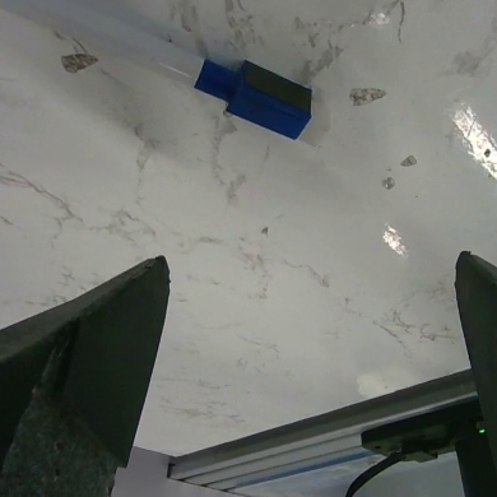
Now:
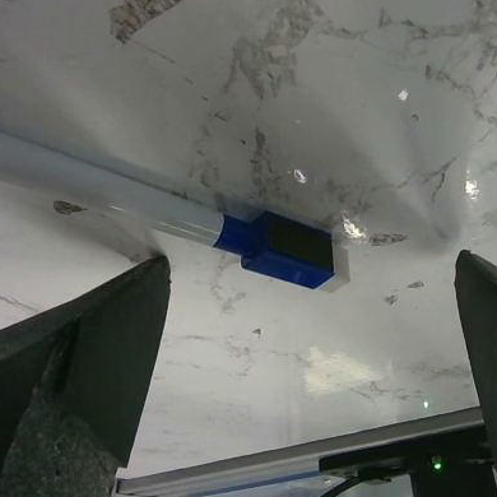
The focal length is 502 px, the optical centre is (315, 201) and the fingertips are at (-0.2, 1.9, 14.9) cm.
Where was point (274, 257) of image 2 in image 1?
[251, 93]
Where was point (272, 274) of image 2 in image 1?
[252, 119]
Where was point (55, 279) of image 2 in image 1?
[75, 160]
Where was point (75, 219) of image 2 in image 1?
[82, 79]
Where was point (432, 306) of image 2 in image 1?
[432, 194]
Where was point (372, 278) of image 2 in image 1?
[362, 151]
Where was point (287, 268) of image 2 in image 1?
[265, 109]
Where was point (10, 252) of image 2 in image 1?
[33, 125]
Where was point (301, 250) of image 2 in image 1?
[277, 90]
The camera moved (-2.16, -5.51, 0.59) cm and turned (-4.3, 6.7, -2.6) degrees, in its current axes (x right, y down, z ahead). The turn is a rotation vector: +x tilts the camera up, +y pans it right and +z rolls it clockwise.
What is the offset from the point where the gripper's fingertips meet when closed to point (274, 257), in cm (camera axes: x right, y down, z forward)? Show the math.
Same point in image 1: (251, 93)
Lens distortion: small
Without the rotation = (251, 93) rotated by (4.3, -6.7, 2.6) degrees = (194, 46)
Shift in y = 46 − 257 = -211 px
Pixels from centre = 46 − 201 = -155 px
Depth = (focal length × move down − pixels from centre × move ahead) ÷ shift = (502 × (-5.51) − (-155) × 0.59) ÷ (-211) = (-2766.02 − (-91.45)) ÷ (-211) = -2674.57 ÷ (-211) = 12.7 cm
Right of the camera = (x − centre x) × depth ÷ focal length = (274 − 315) × 12.7 ÷ 502 = -1.0 cm
Down from the camera = (y − centre y) × depth ÷ focal length = (257 − 201) × 12.7 ÷ 502 = 1.4 cm
From the fingertips = (right, down, depth) − fingertips = (-1.0, 1.4, 12.7) − (-0.2, 1.9, 14.9) = (-0.8, -0.5, -2.2) cm
If I closed now, would that point be between the fingertips? no
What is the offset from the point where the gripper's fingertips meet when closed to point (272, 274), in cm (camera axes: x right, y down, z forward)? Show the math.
Same point in image 1: (252, 119)
Lens distortion: small
Without the rotation = (252, 119) rotated by (4.3, -6.7, 2.6) degrees = (195, 73)
Shift in y = 73 − 274 = -201 px
Pixels from centre = 73 − 201 = -128 px
Depth = (focal length × move down − pixels from centre × move ahead) ÷ shift = (502 × (-5.51) − (-128) × 0.59) ÷ (-201) = (-2766.02 − (-75.52)) ÷ (-201) = -2690.5 ÷ (-201) = 13.4 cm
Right of the camera = (x − centre x) × depth ÷ focal length = (272 − 315) × 13.4 ÷ 502 = -1.1 cm
Down from the camera = (y − centre y) × depth ÷ focal length = (274 − 201) × 13.4 ÷ 502 = 1.9 cm
From the fingertips = (right, down, depth) − fingertips = (-1.1, 1.9, 13.4) − (-0.2, 1.9, 14.9) = (-0.9, 0.0, -1.5) cm
If I closed now, would that point be between the fingertips? maybe
